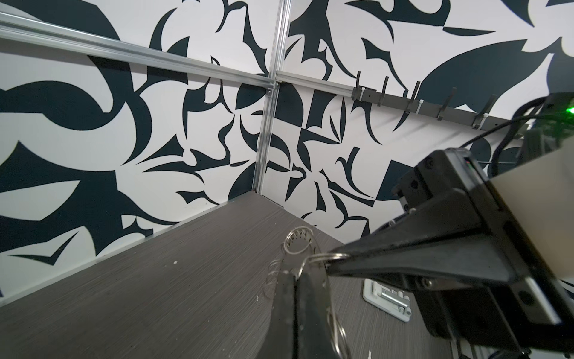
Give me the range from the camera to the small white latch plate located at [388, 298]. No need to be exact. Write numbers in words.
forty-nine centimetres
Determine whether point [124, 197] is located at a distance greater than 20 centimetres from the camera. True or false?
true
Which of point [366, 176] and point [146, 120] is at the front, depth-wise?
point [146, 120]
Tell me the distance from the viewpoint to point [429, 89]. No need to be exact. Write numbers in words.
fifty-three centimetres
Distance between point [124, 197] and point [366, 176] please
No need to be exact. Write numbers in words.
sixty-seven centimetres
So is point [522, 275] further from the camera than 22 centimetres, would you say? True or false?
false
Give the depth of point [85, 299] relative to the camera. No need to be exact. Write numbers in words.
thirty-seven centimetres
